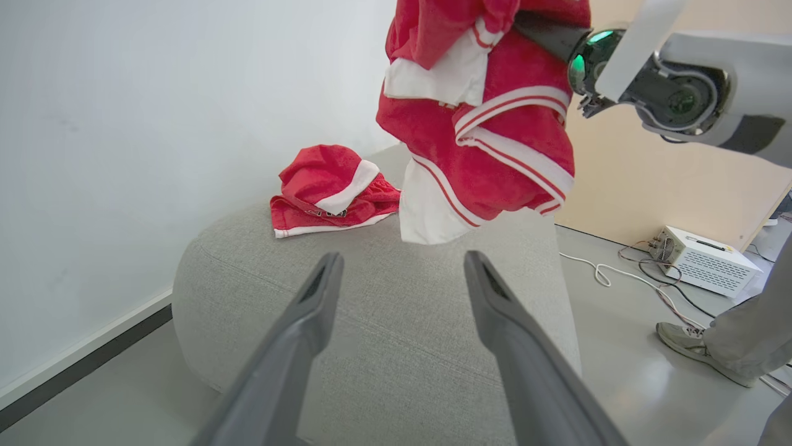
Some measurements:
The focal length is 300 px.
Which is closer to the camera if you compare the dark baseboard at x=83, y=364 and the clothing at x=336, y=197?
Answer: The clothing.
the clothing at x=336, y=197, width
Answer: About 16 centimeters.
